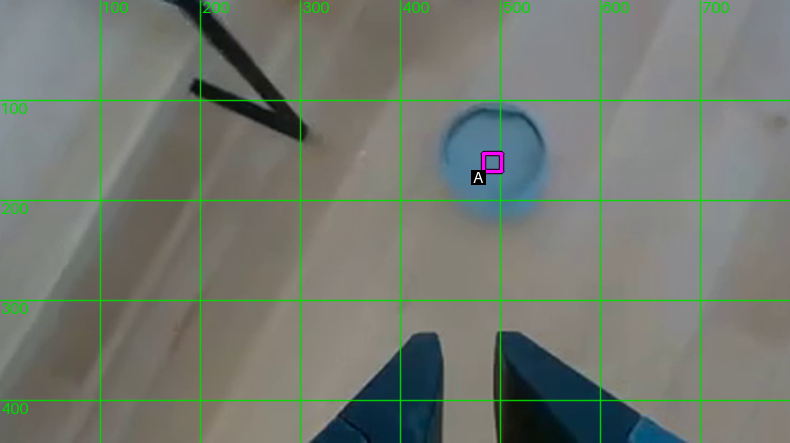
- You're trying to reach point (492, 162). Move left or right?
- Right.
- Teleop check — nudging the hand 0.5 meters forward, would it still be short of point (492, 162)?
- No.
